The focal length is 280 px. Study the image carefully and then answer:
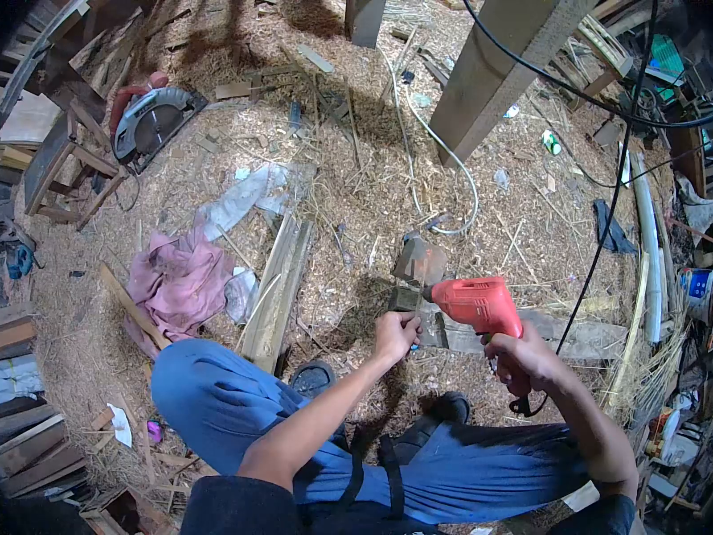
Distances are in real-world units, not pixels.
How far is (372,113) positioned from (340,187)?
22.9 cm

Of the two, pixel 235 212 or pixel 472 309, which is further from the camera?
pixel 235 212

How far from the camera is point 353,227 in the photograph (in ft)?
1.948

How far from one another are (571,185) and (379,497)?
102.5 cm

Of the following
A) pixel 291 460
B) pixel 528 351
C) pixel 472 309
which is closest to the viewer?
pixel 291 460

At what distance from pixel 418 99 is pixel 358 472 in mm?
884

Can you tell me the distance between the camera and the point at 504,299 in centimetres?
32.1

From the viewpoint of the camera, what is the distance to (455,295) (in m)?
0.391

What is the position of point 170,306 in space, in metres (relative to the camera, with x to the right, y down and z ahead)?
(-0.417, 0.086, 0.505)

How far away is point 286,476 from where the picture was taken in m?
0.219

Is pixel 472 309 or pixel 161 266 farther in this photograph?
pixel 161 266

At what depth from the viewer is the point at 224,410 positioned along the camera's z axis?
0.247m

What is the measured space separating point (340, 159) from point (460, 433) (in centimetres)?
66.5

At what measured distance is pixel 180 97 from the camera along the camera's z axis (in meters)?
0.509

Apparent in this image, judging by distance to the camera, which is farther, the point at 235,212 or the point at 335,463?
the point at 235,212

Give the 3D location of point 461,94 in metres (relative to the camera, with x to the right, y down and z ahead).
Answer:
(0.192, -0.320, 0.406)

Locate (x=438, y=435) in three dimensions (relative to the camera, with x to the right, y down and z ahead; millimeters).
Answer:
(177, 365, 496)

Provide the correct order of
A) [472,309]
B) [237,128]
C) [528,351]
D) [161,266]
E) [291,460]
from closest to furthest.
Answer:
[291,460], [528,351], [472,309], [161,266], [237,128]

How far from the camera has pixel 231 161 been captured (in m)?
0.607

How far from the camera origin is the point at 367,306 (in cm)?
59.4

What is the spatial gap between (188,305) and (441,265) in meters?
0.570

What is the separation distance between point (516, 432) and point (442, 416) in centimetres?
21.4

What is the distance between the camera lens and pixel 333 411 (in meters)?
0.312
